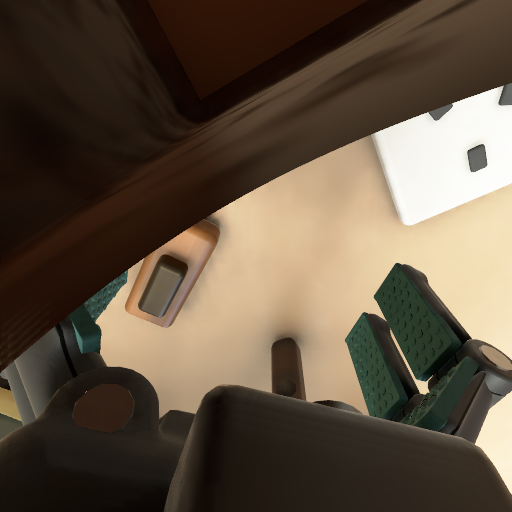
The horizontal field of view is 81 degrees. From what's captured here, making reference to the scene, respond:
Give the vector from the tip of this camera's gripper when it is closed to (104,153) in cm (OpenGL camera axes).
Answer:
(-5.5, 4.5, 2.8)

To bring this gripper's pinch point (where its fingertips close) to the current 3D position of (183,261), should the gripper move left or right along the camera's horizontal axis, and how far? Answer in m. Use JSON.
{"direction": "left", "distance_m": 0.062}

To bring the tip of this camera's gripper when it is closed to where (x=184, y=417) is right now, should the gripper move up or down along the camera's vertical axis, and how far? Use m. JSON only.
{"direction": "down", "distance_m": 0.020}

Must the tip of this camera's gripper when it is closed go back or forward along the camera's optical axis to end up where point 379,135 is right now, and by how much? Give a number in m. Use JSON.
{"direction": "forward", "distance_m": 0.073}

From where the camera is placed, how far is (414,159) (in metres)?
0.215

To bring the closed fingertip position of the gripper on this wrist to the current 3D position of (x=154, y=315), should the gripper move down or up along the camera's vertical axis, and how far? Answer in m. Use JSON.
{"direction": "down", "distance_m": 0.045}

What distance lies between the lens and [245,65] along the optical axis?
0.204 metres

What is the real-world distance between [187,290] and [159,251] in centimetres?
4.5

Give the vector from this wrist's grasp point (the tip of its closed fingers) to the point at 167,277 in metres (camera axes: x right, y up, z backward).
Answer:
(-0.071, -0.010, -0.104)

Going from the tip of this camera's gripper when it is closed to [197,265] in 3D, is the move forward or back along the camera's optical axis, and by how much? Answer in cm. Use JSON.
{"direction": "forward", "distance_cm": 11.9}

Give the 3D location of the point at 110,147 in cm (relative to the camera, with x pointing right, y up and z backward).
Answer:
(-5.6, 4.2, -11.4)

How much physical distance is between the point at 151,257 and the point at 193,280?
0.134 feet

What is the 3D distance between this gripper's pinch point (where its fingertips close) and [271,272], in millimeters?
156

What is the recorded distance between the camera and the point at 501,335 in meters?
0.324

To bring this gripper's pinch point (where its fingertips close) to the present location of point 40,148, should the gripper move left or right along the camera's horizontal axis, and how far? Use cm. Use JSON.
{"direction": "left", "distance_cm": 6.1}

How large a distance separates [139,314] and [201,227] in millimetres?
112

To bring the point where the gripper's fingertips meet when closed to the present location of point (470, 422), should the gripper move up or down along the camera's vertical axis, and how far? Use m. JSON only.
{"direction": "down", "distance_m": 0.032}

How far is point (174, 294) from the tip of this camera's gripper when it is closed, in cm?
13.7

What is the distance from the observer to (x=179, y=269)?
9.39 inches

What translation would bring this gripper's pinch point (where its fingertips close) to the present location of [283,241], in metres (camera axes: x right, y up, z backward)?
(0.025, 0.021, -0.137)
